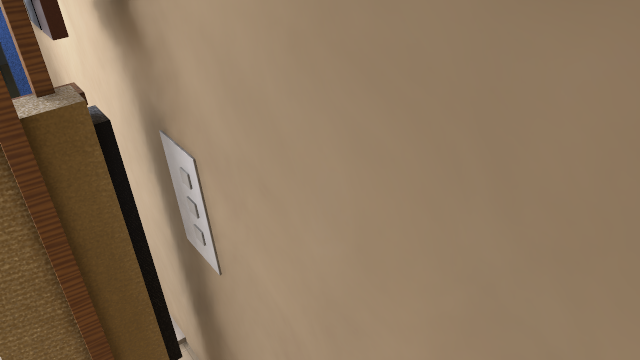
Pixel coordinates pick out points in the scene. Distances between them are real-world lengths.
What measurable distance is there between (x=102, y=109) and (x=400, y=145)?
6.356 ft

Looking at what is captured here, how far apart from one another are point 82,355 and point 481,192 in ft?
5.278

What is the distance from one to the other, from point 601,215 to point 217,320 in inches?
64.87

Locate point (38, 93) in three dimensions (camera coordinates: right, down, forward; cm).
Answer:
(-78.4, -24.1, 154.6)

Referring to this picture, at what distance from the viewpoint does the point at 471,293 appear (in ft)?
2.281

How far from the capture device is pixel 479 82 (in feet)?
1.839

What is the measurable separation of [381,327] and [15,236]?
44.03 inches

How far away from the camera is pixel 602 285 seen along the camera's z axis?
0.524 m

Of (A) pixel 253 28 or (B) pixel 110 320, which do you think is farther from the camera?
(B) pixel 110 320

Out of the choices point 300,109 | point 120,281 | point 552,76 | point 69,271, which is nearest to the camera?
point 552,76

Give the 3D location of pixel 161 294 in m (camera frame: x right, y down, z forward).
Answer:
(-0.562, 0.406, 1.966)

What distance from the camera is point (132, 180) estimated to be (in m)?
2.349

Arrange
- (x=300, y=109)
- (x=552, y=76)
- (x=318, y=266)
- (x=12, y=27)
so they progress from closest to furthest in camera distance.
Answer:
1. (x=552, y=76)
2. (x=300, y=109)
3. (x=318, y=266)
4. (x=12, y=27)

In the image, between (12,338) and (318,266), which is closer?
(318,266)

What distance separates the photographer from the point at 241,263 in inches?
57.80

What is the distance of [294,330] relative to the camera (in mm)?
1307

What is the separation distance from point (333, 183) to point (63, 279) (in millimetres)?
1081

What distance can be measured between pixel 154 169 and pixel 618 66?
66.79 inches

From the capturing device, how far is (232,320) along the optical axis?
1.774 metres

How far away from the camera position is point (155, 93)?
157.0 cm

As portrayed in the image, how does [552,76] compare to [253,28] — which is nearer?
[552,76]

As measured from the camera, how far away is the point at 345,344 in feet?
3.558

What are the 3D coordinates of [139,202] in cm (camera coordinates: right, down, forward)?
(-78.0, 9.7, 239.8)
